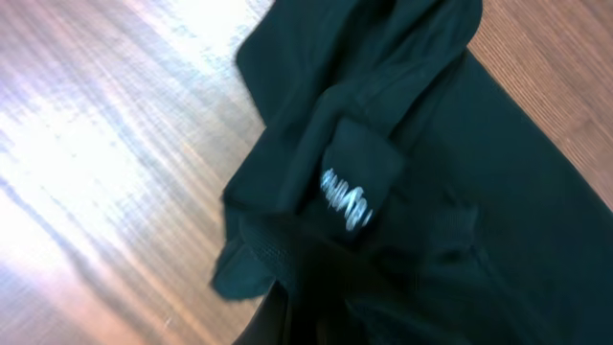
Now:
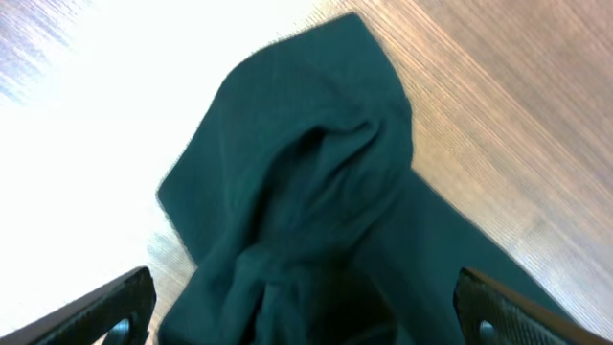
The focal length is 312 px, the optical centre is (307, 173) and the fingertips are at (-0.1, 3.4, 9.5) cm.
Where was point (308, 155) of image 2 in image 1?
[379, 21]
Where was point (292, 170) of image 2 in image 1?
[364, 34]
